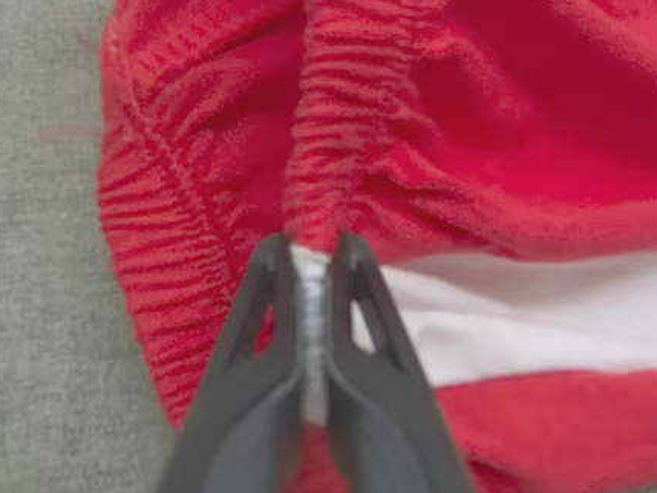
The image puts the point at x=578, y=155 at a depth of 13.9 cm.
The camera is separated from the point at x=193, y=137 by 12.1 cm.
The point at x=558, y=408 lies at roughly 13.4 cm from the camera.
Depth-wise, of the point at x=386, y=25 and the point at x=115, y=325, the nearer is the point at x=386, y=25.
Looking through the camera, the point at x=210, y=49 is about 11.9 cm away.
